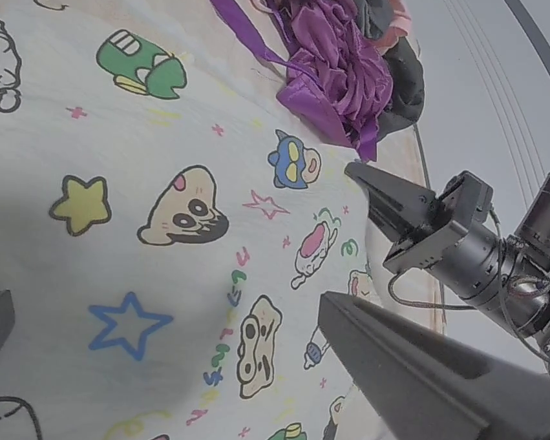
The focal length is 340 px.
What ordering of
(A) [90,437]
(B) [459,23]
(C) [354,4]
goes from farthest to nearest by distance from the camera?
(B) [459,23]
(C) [354,4]
(A) [90,437]

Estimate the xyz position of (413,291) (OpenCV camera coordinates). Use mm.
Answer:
(268, 140, 666)

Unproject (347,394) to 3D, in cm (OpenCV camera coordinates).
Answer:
(5.9, 13.0, 25.3)

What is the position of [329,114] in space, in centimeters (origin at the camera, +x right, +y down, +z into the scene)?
(5.8, -10.2, 33.3)

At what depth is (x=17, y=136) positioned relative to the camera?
86 mm

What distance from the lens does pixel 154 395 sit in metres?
0.113

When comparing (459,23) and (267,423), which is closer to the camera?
(267,423)

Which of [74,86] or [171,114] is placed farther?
[171,114]

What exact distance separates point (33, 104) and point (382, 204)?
10.24 inches

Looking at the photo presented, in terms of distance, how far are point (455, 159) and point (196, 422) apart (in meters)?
0.916

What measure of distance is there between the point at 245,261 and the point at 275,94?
7.72 inches

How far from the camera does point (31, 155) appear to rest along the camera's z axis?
89mm

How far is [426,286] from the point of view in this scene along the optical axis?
30.49 inches

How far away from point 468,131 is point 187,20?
0.875 metres

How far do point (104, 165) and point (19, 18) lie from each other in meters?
0.077

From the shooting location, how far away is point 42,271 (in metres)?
0.088

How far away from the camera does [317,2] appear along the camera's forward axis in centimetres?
32.1

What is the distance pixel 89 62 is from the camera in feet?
0.375

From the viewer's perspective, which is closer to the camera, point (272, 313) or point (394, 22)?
point (272, 313)

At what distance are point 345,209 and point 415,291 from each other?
0.498m

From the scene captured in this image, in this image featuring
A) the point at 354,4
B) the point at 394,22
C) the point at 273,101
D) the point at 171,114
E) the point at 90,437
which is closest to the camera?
the point at 90,437

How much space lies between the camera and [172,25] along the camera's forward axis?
195mm

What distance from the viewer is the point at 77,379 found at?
0.298 feet
